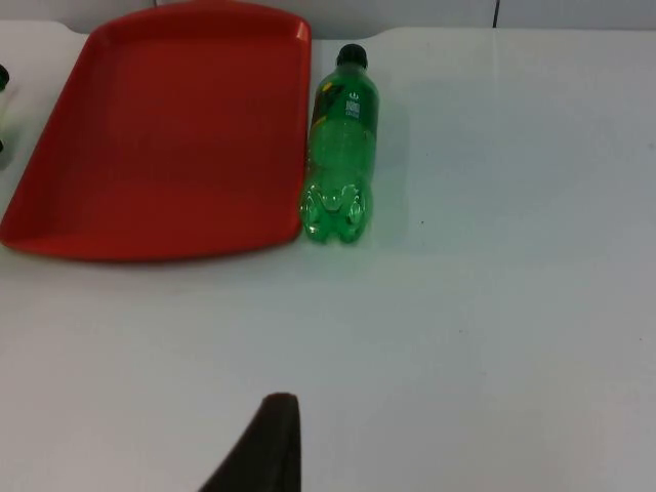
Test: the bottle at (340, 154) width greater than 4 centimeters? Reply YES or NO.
YES

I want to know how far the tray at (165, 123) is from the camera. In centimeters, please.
Approximately 63.1 centimeters

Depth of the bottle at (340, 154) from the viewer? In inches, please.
Approximately 20.0 inches

